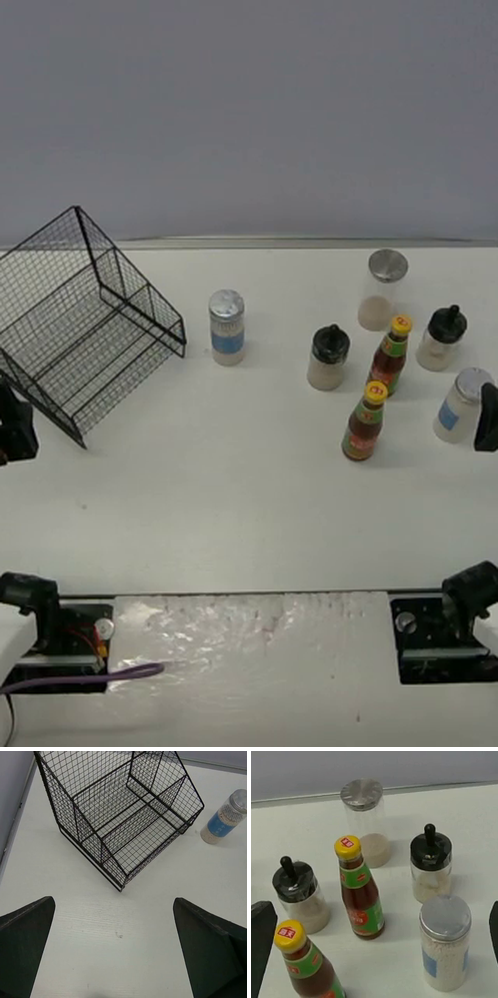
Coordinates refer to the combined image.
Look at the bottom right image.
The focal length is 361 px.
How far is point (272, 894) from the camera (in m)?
0.65
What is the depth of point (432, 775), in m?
0.82
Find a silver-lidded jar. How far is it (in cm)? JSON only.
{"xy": [444, 941], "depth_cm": 39.2}
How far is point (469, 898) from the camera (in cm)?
59.2
